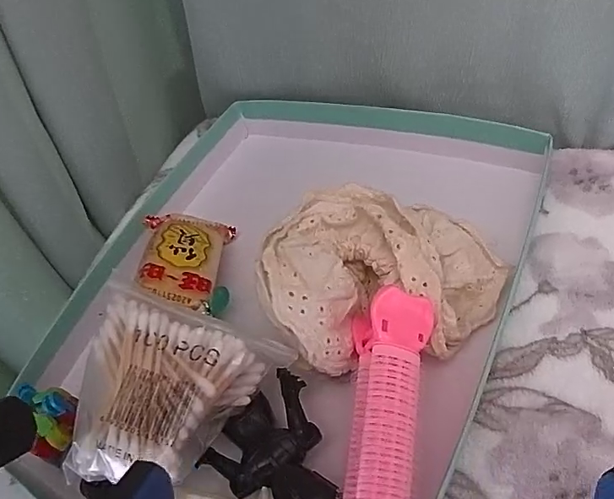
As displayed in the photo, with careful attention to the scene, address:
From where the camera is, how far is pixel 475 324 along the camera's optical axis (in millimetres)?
227

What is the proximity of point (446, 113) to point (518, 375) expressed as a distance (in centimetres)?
18.2

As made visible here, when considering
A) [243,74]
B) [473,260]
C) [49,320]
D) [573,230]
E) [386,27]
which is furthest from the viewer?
[243,74]

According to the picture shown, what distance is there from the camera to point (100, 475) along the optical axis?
0.181m

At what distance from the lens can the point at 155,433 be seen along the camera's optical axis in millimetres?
179

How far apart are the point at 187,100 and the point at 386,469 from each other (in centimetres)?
36.0

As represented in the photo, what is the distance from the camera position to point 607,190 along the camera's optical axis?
27.4 cm

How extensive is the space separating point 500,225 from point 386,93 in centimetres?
11.9

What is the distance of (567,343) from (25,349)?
324 millimetres

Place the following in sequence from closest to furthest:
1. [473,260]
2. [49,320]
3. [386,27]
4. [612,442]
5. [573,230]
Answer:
[612,442] < [473,260] < [573,230] < [386,27] < [49,320]

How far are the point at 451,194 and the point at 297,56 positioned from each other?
138mm

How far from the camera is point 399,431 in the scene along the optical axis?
17.5 cm

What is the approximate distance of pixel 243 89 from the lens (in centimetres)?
37.8

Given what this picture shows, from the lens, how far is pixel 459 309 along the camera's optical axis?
0.226 meters

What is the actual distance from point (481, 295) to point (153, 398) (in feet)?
0.497

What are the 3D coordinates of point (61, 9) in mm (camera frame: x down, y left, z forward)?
(-148, 152, 267)

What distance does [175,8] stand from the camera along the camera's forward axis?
1.229 ft

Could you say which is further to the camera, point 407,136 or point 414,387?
point 407,136

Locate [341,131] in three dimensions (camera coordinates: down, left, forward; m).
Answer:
(-0.082, -0.022, 0.353)

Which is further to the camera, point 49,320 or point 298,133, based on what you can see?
point 298,133

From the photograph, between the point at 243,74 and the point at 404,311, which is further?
the point at 243,74

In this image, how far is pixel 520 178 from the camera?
0.960ft

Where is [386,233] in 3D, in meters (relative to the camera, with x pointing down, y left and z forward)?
(-0.007, -0.034, 0.225)
